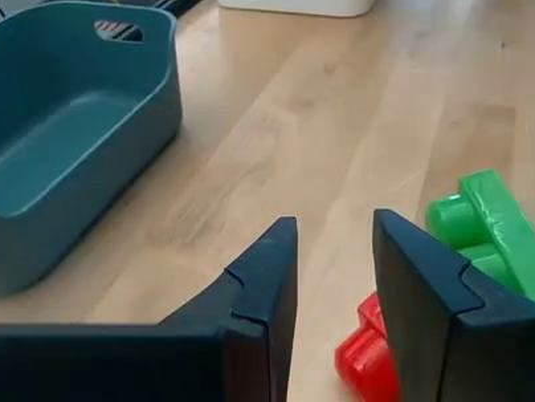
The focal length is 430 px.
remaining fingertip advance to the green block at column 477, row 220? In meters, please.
0.083 m along the approach axis.
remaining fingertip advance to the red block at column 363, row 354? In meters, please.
0.032 m along the approach axis.
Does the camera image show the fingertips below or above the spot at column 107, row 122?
The fingertips appear below the spot at column 107, row 122 in the camera image.
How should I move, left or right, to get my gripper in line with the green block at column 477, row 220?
Pretty sure it's right.
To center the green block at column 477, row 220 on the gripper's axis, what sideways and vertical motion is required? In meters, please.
Move the gripper 0.079 m to the right and 0.036 m down.
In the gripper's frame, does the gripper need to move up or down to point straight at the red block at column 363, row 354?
In the gripper's own frame, the vertical direction toward the red block at column 363, row 354 is down.
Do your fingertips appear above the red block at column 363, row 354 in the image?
Yes.
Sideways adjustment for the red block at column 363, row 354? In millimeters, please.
Just about 19 mm to the right.
